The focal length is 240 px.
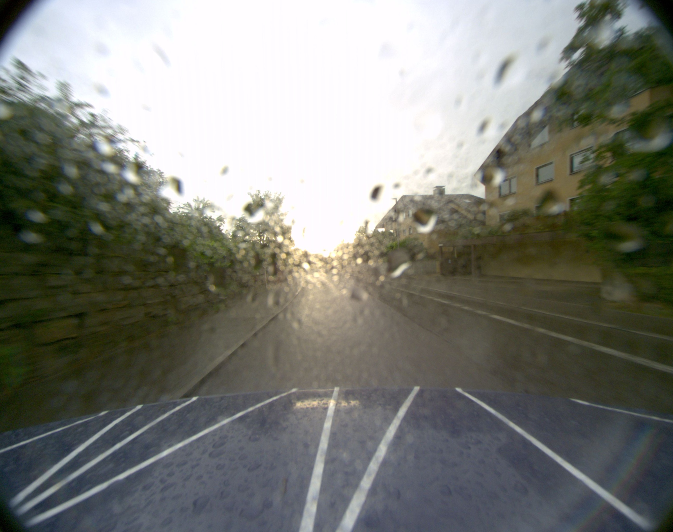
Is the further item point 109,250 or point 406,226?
point 406,226

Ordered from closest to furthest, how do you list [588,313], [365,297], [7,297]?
[7,297], [588,313], [365,297]

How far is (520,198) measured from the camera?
1826 cm

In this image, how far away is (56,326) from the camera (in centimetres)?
381

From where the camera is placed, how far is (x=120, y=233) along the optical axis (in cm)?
471

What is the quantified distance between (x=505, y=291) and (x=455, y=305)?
380 cm

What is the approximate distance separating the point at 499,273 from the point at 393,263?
32.7ft

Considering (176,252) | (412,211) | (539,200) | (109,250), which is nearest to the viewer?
(109,250)

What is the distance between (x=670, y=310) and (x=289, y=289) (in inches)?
643

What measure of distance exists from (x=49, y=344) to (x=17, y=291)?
0.93m

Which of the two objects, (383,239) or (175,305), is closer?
(175,305)

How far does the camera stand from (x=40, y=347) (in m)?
3.59

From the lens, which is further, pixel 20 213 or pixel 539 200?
pixel 539 200

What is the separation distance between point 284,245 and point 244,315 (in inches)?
1023

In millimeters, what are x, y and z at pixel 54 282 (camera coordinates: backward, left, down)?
(-3993, 4781, 233)

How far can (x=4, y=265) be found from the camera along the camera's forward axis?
3.34 meters

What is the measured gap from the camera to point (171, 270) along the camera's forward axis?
692 cm

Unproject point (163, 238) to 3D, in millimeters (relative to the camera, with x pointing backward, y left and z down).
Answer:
(-6887, 5083, -872)

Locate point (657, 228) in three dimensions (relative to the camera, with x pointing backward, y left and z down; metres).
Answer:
(-7.22, -9.75, -1.23)

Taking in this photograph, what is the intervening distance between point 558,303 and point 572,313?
1.53 m

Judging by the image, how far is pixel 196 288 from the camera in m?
7.97

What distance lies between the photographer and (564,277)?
13.5m

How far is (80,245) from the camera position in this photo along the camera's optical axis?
4880mm
